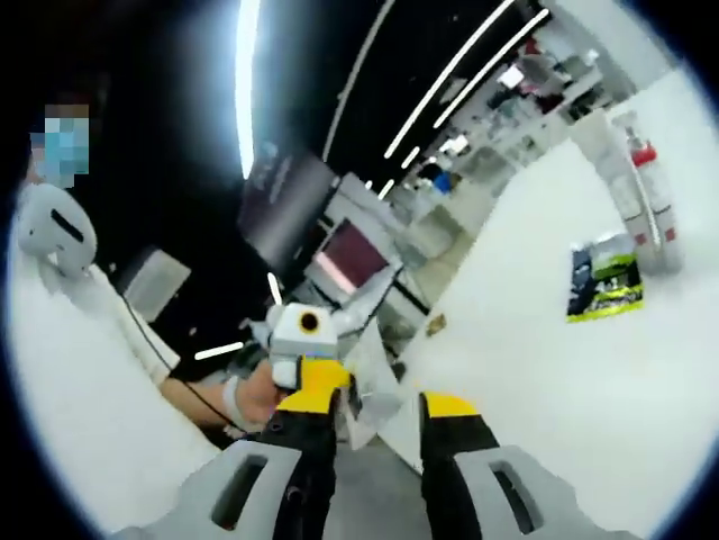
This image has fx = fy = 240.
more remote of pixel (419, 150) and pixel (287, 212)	Pixel (419, 150).
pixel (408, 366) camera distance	505 millimeters.
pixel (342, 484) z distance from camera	201 millimeters.
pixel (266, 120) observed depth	1988 millimeters.
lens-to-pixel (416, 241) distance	3696 millimeters.
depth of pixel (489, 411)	241 millimeters.
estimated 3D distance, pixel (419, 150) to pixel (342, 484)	5857 millimeters.
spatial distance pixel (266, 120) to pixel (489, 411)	2923 millimeters.
